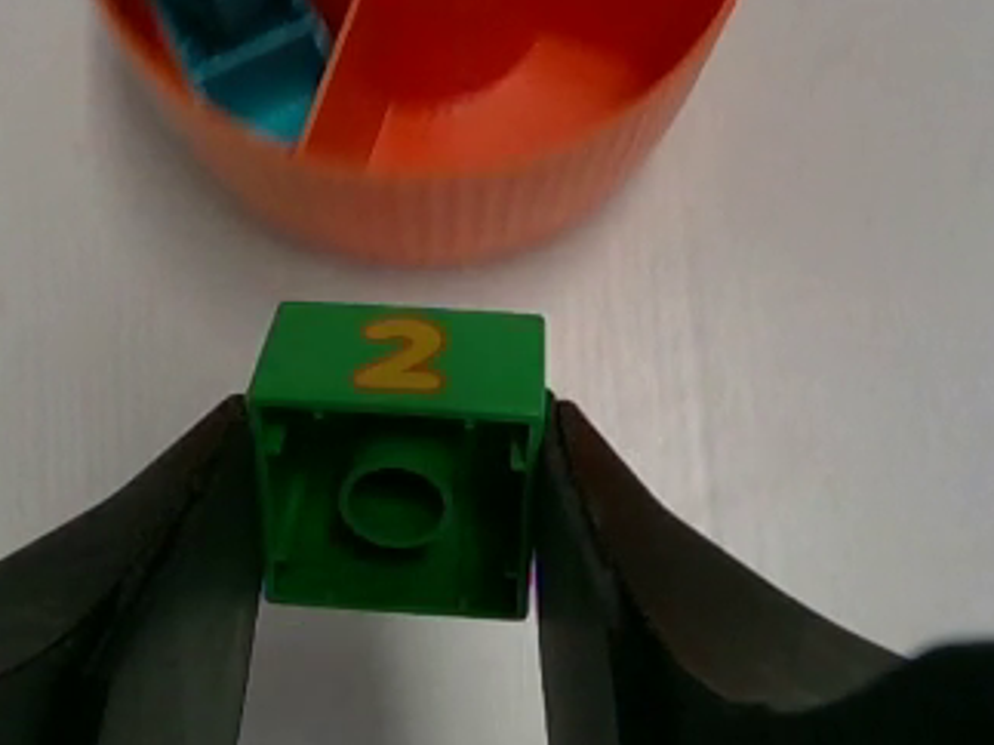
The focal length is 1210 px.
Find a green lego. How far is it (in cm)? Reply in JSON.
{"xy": [395, 417], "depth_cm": 13.3}
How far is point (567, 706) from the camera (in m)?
0.103
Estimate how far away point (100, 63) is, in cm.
34.2
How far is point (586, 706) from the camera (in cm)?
9.0
